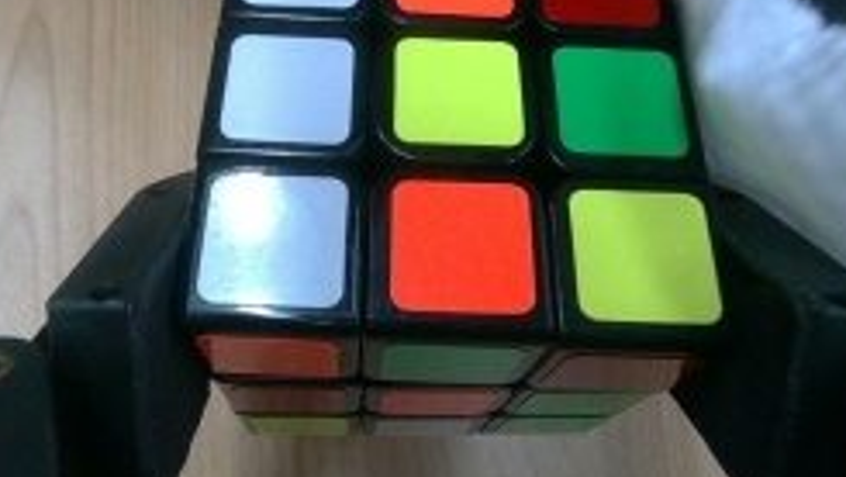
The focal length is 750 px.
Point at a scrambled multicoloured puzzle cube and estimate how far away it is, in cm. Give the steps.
Pixel: (454, 285)
Opposite edges: (200, 171), (707, 192)
Apparent size = √((707 - 200)² + (192 - 171)²) = 507 px
Real size ≈ 5.0 cm
Depth = focal length · real size / apparent size = 750 · 5.0 / 507 = 7.4 cm
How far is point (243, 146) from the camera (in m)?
0.074
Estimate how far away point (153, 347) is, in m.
0.064
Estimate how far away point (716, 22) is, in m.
0.080
